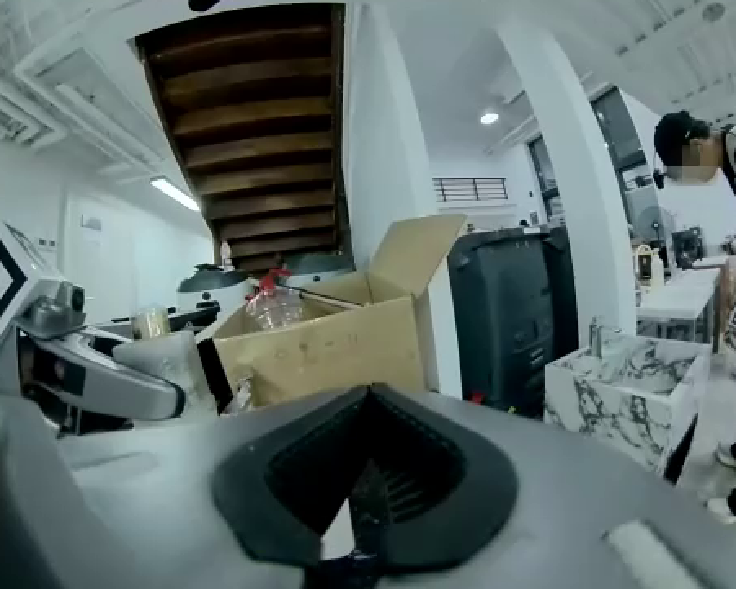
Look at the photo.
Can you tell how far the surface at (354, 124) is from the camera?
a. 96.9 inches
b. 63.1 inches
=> b.
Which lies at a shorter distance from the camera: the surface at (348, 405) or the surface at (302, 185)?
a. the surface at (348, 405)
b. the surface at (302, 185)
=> a.
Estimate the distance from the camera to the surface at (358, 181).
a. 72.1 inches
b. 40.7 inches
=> a.
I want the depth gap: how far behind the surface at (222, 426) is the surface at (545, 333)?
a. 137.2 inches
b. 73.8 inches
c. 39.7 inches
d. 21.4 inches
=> c.
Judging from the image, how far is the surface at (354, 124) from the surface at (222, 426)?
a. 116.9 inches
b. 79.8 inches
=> b.
